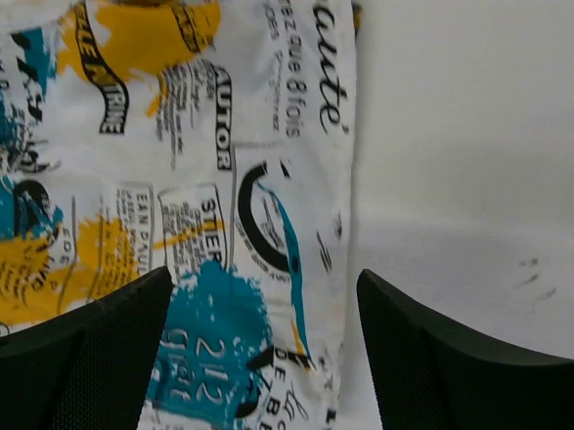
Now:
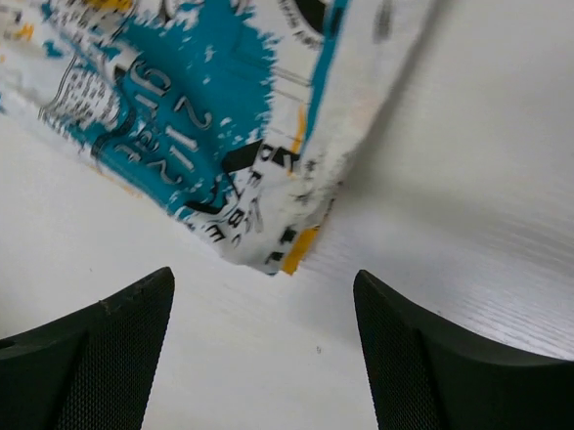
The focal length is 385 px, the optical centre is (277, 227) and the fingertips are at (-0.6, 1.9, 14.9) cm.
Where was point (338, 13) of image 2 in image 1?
[295, 258]
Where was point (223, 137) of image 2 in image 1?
[239, 354]
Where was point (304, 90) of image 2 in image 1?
[290, 309]
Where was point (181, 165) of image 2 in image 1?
[217, 379]
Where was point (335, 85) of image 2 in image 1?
[311, 302]
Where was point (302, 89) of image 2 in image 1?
[288, 309]
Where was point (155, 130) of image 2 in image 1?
[188, 364]
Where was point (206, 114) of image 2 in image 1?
[220, 341]
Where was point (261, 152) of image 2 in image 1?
[276, 353]
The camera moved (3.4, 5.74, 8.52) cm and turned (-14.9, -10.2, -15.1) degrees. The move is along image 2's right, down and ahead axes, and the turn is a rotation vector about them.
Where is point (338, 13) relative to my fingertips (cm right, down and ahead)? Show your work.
In image 1: (295, 258)
Lens distortion: small
With the camera's turn undone = (295, 258) rotated by (14.9, 10.2, 15.1) degrees = (370, 171)
Disparity in y = 171 - 13 = 158 px
Pixels from centre = 171 - 227 = -56 px
Depth = (focal length * move down - pixels from centre * move ahead) / disparity = (385 * 5.74 - (-56) * 8.52) / 158 = (2209.9 - (-477.12)) / 158 = 2687.02 / 158 = 17.0 cm
Right of the camera: about 2.7 cm
Down from the camera: about -9.6 cm
From the fingertips = (right, down, depth) - fingertips = (2.7, -9.6, 17.0) - (-0.6, 1.9, 14.9) = (3.3, -11.5, 2.1) cm
Between the fingers? no
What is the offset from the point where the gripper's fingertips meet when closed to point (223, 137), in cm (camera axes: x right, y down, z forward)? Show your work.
In image 1: (239, 354)
Lens distortion: small
With the camera's turn undone = (239, 354) rotated by (14.9, 10.2, 15.1) degrees = (290, 245)
Disparity in y = 245 - 137 = 108 px
Pixels from centre = 245 - 227 = 18 px
Depth = (focal length * move down - pixels from centre * move ahead) / disparity = (385 * 5.74 - 18 * 8.52) / 108 = (2209.9 - 153.36) / 108 = 2056.54 / 108 = 19.0 cm
Right of the camera = (x - centre x) * depth / focal length = (223 - 277) * 19.0 / 385 = -2.7 cm
Down from the camera = (y - centre y) * depth / focal length = (137 - 227) * 19.0 / 385 = -4.4 cm
From the fingertips = (right, down, depth) - fingertips = (-2.7, -4.4, 19.0) - (-0.6, 1.9, 14.9) = (-2.1, -6.3, 4.1) cm
Between the fingers? no
